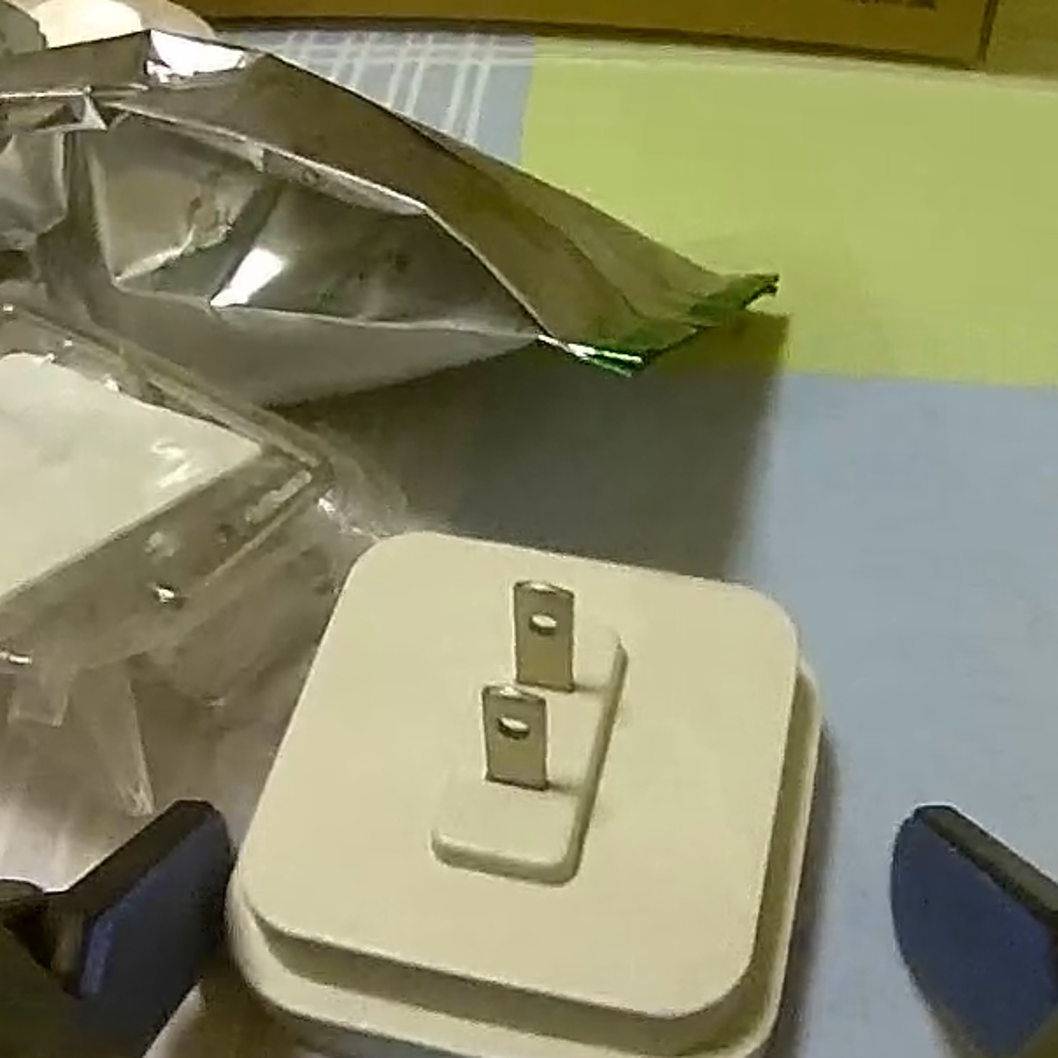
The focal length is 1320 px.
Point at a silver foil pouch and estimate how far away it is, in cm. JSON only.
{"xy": [207, 204], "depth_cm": 17.9}
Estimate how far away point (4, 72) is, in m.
0.183
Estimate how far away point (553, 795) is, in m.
0.136
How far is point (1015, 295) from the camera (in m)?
0.235
